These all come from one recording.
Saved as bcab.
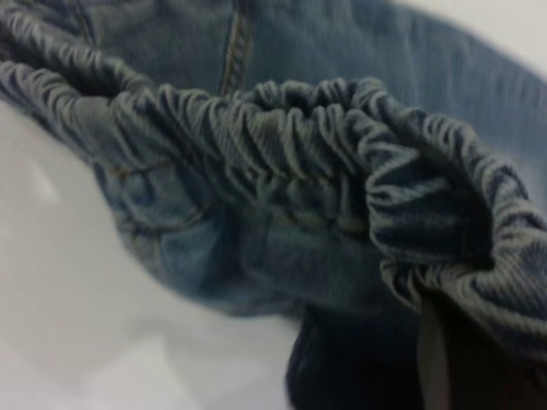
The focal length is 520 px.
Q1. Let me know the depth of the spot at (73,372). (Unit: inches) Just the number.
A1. 7.3

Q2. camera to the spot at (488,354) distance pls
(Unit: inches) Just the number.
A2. 3.9

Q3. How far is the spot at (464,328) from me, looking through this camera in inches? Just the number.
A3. 4.2

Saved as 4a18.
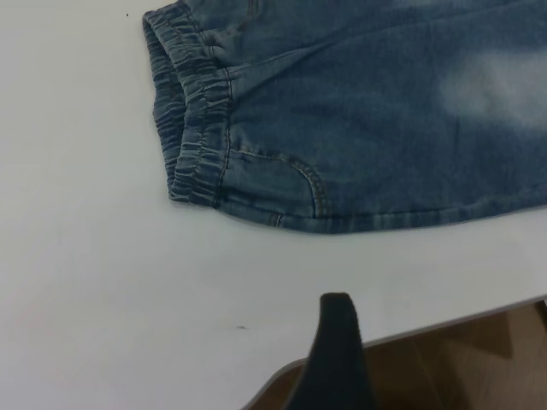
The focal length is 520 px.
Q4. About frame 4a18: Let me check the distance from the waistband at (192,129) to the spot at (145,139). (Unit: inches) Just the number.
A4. 2.2

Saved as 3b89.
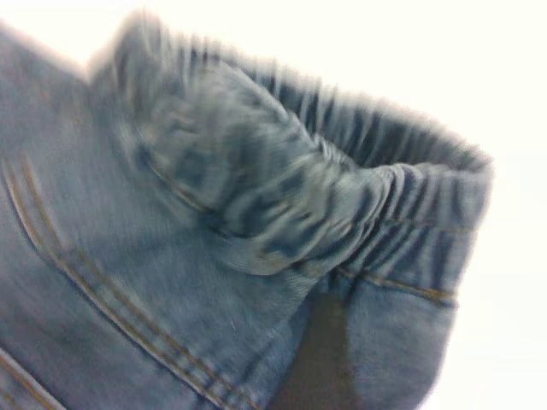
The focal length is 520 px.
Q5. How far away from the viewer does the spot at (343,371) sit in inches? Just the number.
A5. 3.6

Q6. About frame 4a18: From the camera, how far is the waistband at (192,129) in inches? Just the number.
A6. 17.5

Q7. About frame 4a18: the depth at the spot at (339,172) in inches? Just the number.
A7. 16.9

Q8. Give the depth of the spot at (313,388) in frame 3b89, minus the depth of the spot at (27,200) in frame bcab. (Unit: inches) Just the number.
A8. -3.6

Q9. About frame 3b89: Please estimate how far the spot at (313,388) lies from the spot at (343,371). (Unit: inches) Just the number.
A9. 0.3

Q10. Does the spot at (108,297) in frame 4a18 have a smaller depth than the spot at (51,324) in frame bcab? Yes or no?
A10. No

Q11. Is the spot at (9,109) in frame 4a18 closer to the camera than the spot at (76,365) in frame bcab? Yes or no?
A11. No

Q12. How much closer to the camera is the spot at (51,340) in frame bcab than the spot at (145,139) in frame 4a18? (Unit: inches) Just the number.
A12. 11.6

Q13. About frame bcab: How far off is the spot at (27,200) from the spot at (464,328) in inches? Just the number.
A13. 5.6

